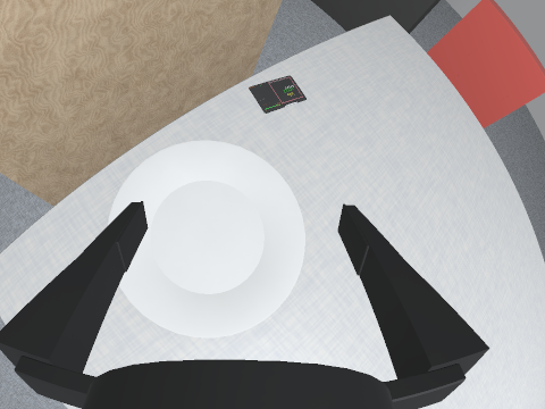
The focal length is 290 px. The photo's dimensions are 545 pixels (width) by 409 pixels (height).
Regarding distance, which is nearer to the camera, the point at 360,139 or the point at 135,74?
the point at 360,139

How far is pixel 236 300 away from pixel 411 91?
0.56m

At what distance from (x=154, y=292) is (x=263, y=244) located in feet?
0.49

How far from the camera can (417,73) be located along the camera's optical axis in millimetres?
593

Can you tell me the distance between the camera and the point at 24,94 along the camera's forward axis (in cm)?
42.5

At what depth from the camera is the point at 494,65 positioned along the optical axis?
1082 millimetres

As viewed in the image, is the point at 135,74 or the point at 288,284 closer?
the point at 288,284

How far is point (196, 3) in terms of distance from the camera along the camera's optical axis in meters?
0.62

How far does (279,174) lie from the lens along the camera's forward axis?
39.0cm

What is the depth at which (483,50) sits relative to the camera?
3.550ft

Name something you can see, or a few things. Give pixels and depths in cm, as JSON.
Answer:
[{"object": "card", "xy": [277, 93], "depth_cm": 44.0}, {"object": "plate", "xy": [211, 239], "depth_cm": 35.1}]

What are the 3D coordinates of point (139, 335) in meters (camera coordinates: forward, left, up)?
(0.297, 0.159, -0.162)

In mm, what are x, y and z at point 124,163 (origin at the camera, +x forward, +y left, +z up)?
(341, 195, 56)

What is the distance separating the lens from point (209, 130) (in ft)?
1.28

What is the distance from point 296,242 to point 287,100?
228 millimetres

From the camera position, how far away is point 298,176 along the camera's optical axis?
1.359 feet

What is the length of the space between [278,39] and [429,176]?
4.580 feet

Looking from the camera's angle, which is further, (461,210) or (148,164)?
(461,210)
